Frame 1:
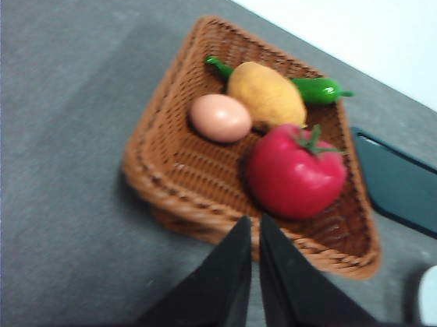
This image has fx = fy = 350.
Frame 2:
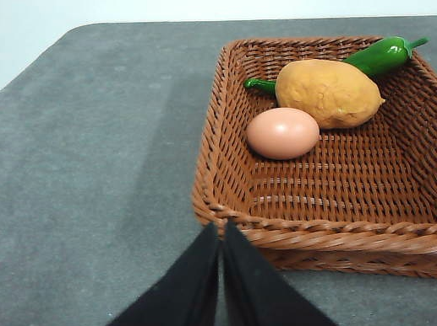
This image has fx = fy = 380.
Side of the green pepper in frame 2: right.
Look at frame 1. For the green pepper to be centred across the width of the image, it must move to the left.
